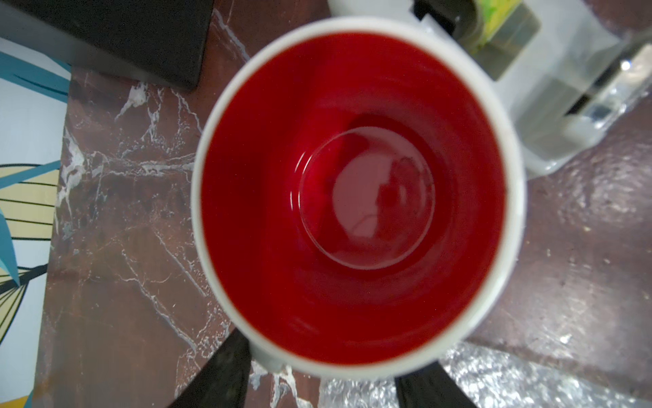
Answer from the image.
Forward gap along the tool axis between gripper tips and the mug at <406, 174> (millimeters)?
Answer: 53 millimeters.
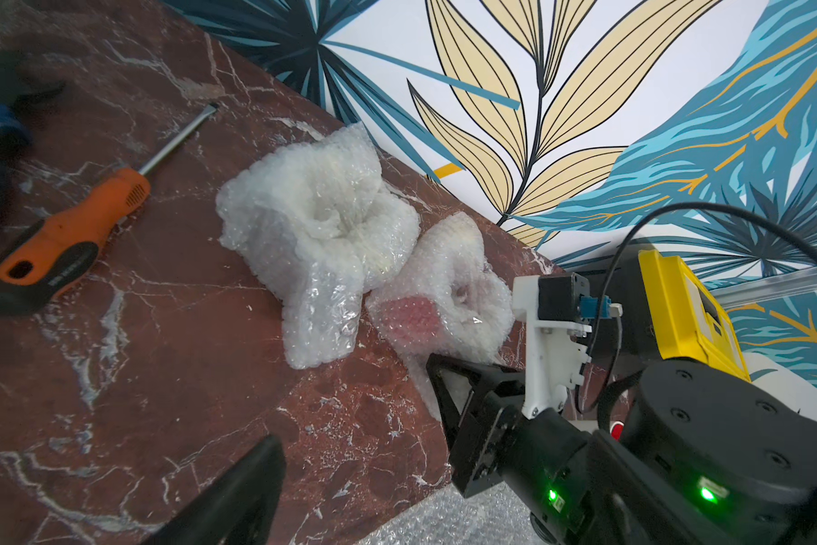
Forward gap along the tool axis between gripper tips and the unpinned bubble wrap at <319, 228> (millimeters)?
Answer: 119 millimeters.
